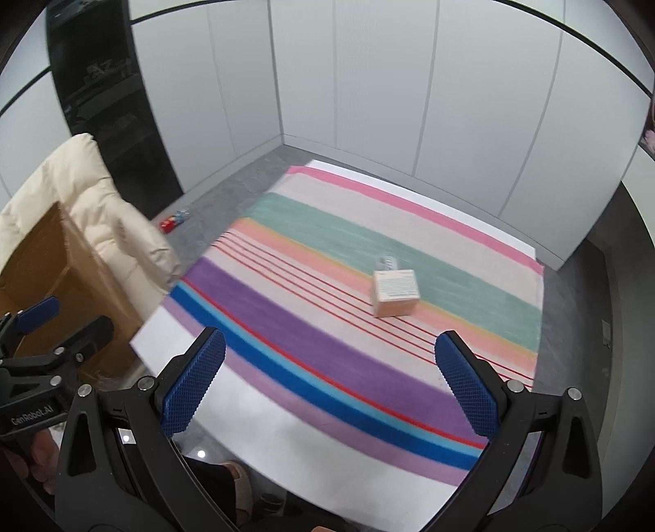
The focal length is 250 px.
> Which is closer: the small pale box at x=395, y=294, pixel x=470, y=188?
The small pale box at x=395, y=294 is closest.
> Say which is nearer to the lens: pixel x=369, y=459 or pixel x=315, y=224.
It looks like pixel x=369, y=459 is nearer.
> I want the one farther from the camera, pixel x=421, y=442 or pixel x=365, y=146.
Pixel x=365, y=146 is further away.
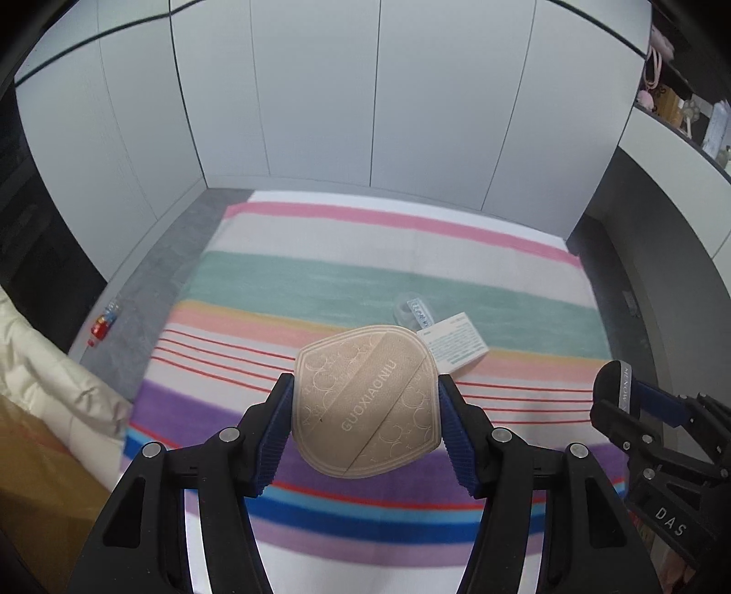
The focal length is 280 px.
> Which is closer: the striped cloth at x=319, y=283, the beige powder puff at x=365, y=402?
The beige powder puff is closest.
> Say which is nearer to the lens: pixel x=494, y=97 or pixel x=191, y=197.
It looks like pixel x=494, y=97 is nearer.
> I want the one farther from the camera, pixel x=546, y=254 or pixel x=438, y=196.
Pixel x=438, y=196 is further away.
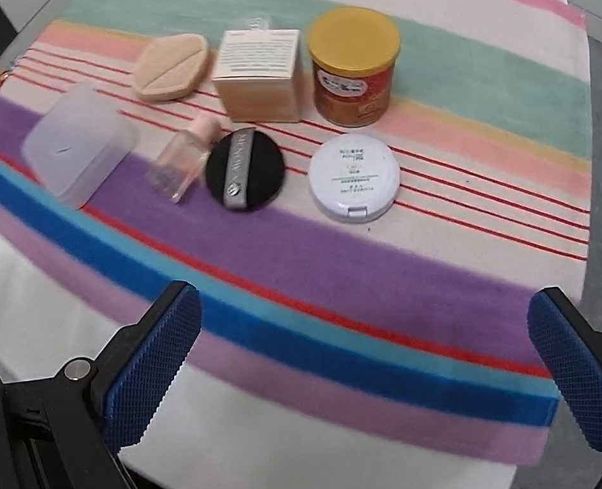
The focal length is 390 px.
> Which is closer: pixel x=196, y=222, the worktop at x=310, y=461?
The worktop at x=310, y=461 is closest.
